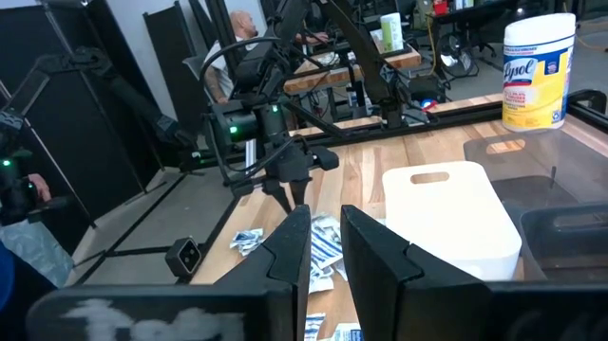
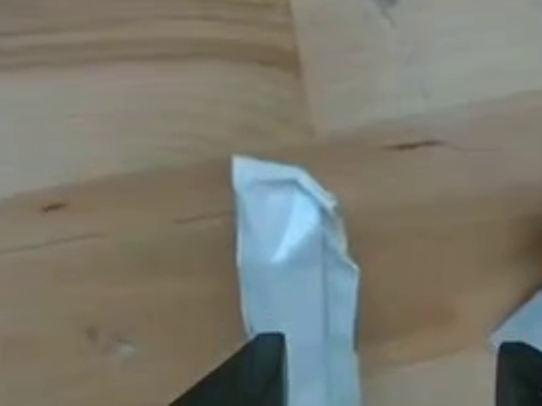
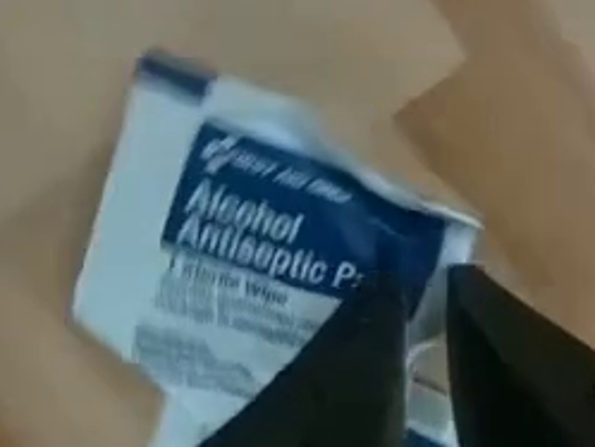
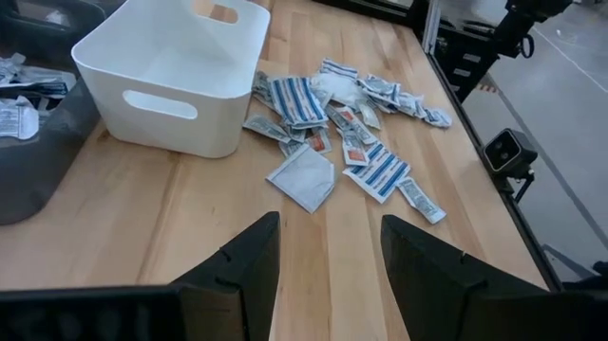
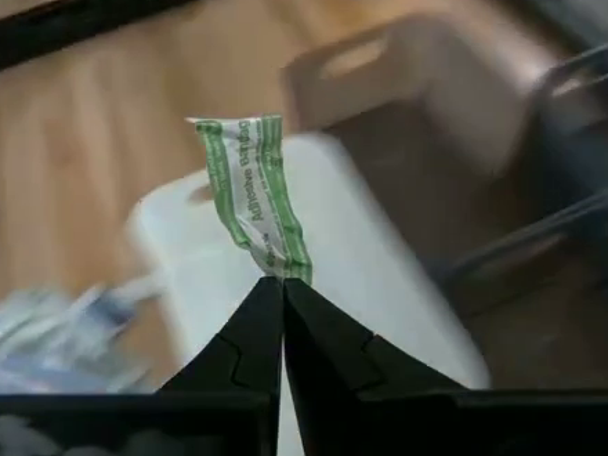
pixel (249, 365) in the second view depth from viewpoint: 0.1 metres
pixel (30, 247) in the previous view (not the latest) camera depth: 0.2 metres
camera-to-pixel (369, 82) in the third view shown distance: 0.1 metres
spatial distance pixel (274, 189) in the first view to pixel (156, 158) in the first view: 3.1 metres
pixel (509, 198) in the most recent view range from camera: 0.4 metres
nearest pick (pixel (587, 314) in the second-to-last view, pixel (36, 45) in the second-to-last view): Pixel (587, 314) in the second-to-last view
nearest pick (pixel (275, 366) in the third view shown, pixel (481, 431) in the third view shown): Pixel (481, 431) in the third view shown
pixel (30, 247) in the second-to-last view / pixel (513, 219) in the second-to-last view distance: 0.5 metres
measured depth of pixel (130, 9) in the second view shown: 0.1 metres
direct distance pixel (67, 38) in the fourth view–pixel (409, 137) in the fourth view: 0.4 metres
